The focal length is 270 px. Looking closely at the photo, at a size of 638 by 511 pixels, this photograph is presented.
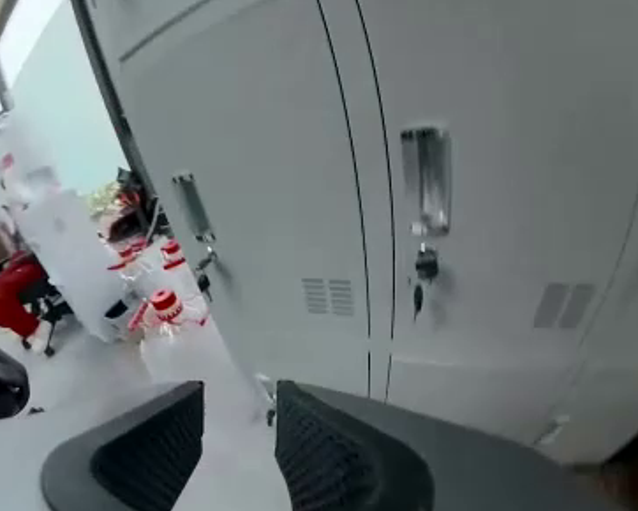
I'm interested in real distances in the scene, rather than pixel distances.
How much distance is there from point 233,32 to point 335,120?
13.3 centimetres

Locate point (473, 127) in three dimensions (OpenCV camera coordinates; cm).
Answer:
(13.5, -10.4, 21.1)

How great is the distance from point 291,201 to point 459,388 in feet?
1.227

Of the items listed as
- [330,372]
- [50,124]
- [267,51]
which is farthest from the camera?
[50,124]

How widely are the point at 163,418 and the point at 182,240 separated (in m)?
0.361

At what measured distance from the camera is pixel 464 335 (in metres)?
0.334

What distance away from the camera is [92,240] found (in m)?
0.979

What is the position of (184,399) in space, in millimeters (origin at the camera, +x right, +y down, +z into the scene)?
(-45, 52, 79)

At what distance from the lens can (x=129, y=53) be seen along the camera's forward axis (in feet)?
0.736

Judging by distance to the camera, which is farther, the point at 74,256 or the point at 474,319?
the point at 74,256

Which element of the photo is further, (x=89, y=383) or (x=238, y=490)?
(x=89, y=383)

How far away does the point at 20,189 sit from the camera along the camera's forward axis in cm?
72.3

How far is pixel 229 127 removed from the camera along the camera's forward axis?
0.260 meters

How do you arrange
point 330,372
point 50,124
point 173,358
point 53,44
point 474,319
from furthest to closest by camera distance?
point 50,124 → point 53,44 → point 173,358 → point 330,372 → point 474,319

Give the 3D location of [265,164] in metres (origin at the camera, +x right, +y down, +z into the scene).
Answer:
(-0.055, -0.099, 0.276)

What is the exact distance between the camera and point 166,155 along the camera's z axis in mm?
298

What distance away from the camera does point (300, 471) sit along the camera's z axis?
86 mm

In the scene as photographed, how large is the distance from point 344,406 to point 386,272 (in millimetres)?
240

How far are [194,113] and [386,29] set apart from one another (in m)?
0.213

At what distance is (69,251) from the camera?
898mm

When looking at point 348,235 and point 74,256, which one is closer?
point 348,235

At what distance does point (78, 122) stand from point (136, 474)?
6.776ft

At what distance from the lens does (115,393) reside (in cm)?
84.8
